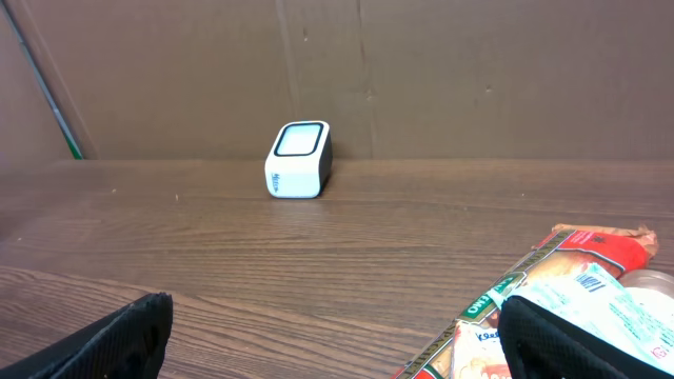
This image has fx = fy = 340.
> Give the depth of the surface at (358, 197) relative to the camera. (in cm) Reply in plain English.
The distance from the camera to the surface at (358, 197) is 51.8 centimetres.
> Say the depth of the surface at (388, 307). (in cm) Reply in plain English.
The range from the camera to the surface at (388, 307) is 32.1 centimetres.
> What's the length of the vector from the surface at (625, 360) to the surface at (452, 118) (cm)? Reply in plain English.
Going straight from the surface at (625, 360) to the surface at (452, 118) covers 55.0 centimetres.
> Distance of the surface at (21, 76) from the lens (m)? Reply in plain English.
The surface at (21, 76) appears at a camera distance of 0.887 metres.
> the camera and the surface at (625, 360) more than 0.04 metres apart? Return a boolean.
true
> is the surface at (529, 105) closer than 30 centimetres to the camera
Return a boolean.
false
